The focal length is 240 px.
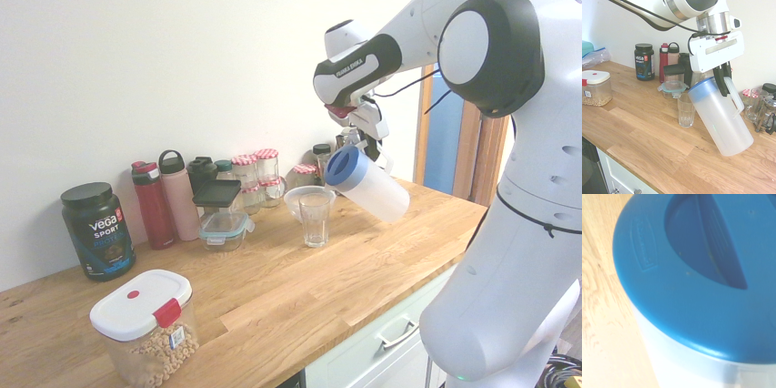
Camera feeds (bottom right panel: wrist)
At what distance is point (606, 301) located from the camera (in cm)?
37.0

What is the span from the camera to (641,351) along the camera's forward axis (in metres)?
0.406

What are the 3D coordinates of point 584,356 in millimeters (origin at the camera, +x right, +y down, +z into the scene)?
(-151, 106, 402)

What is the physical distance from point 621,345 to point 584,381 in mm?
95

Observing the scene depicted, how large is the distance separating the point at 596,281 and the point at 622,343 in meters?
0.108

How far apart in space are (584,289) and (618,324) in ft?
0.238

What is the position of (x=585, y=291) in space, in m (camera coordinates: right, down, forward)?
(-0.135, 0.001, 0.363)

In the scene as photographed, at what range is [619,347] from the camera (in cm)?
40.1

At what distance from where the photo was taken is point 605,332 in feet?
1.277

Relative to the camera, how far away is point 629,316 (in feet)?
1.252

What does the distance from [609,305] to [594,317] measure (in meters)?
0.032

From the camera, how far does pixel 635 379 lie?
1.396 ft

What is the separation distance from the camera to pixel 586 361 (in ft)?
1.331

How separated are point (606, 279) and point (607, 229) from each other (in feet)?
0.237

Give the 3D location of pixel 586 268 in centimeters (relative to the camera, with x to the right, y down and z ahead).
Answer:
(-12.9, -3.2, 35.1)

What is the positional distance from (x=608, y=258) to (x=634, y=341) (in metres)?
0.139

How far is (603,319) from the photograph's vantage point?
38.1cm

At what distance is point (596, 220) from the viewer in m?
0.329
